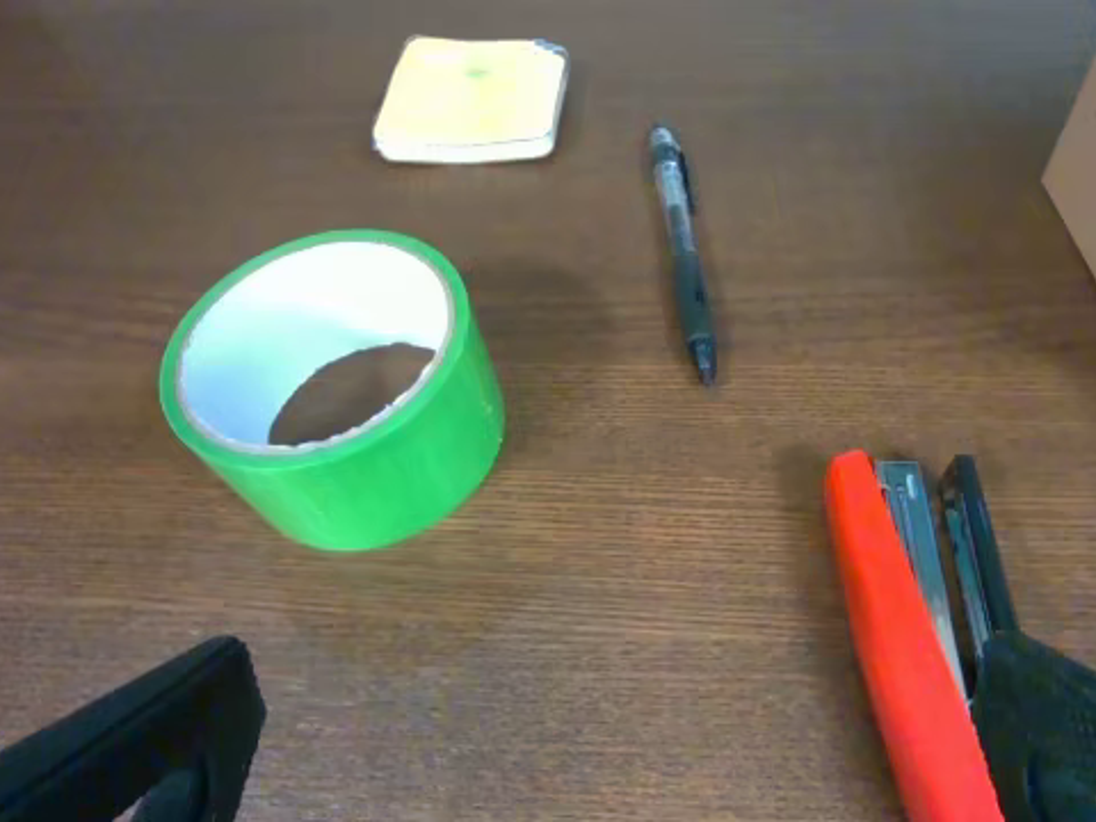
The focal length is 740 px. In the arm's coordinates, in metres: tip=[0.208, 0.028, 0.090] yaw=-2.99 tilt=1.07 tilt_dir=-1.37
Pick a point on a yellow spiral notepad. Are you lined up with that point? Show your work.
Yellow spiral notepad: at (476, 92)
Spot straight below the gripper: (658, 799)
Error right in the image ≈ -0.079 m
Error up in the image ≈ 0.297 m
Image right, in the arm's axes = (cos(yaw), sin(yaw)) = (cos(-2.99), sin(-2.99)) = (-0.989, -0.151)
Image up, in the arm's axes = (-sin(yaw), cos(yaw)) = (0.151, -0.989)
Move = error right × image right + error up × image up = -0.079 × (-0.989, -0.151) + 0.297 × (0.151, -0.989) = (0.123, -0.282) m
New position = tip + move = (0.208, 0.028) + (0.123, -0.282) = (0.331, -0.254) m
Distance to move = √(0.123² + (-0.282)²) = 0.308 m
Lined up (within 0.02 m)? 0.308 ≥ 0.02, so no
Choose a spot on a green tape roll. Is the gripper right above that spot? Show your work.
Green tape roll: at (348, 293)
Spot straight below the gripper: (658, 799)
Error right in the image ≈ -0.098 m
Error up in the image ≈ 0.147 m
Image right, in the arm's axes = (cos(yaw), sin(yaw)) = (cos(-2.99), sin(-2.99)) = (-0.989, -0.151)
Image up, in the arm's axes = (-sin(yaw), cos(yaw)) = (0.151, -0.989)
Move = error right × image right + error up × image up = -0.098 × (-0.989, -0.151) + 0.147 × (0.151, -0.989) = (0.119, -0.131) m
New position = tip + move = (0.208, 0.028) + (0.119, -0.131) = (0.327, -0.103) m
Distance to move = √(0.119² + (-0.131)²) = 0.177 m
Lined up (within 0.02 m)? 0.177 ≥ 0.02, so no
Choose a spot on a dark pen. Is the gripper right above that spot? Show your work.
Dark pen: at (667, 160)
Spot straight below the gripper: (658, 799)
Error right in the image ≈ 0.010 m
Error up in the image ≈ 0.241 m
Image right, in the arm's axes = (cos(yaw), sin(yaw)) = (cos(-2.99), sin(-2.99)) = (-0.989, -0.151)
Image up, in the arm's axes = (-sin(yaw), cos(yaw)) = (0.151, -0.989)
Move = error right × image right + error up × image up = 0.010 × (-0.989, -0.151) + 0.241 × (0.151, -0.989) = (0.027, -0.240) m
New position = tip + move = (0.208, 0.028) + (0.027, -0.240) = (0.235, -0.212) m
Distance to move = √(0.027² + (-0.240)²) = 0.242 m
Lined up (within 0.02 m)? 0.242 ≥ 0.02, so no
